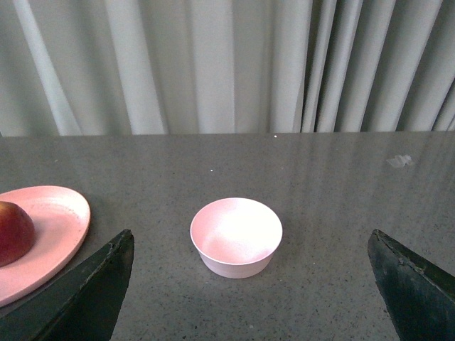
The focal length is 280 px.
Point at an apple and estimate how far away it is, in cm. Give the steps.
Position in the image: (16, 223)
Edges: (17, 205), (17, 258)
Span in the image = 258 - 205 = 53 px
Real span ≈ 7.1 cm
Depth = focal length · real span / span in the image = 280 · 7.1 / 53 = 37.5 cm
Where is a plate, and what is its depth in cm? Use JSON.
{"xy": [59, 211], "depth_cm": 46.1}
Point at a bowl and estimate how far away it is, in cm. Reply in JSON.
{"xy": [236, 232], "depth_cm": 42.1}
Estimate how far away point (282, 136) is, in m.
0.716
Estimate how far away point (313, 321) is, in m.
0.310
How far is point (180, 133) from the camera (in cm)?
74.4
